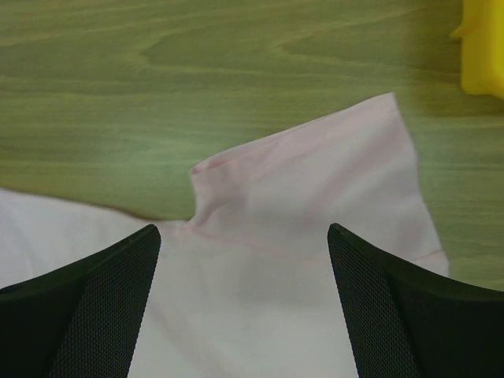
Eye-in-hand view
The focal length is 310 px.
Starting from the middle of the photo, should the arm slide right or left to avoid the yellow tray at [480, 31]?

left

To push the yellow tray at [480, 31] off the farther of the photo's left and right edges, which side of it do I poke, left or right?

right

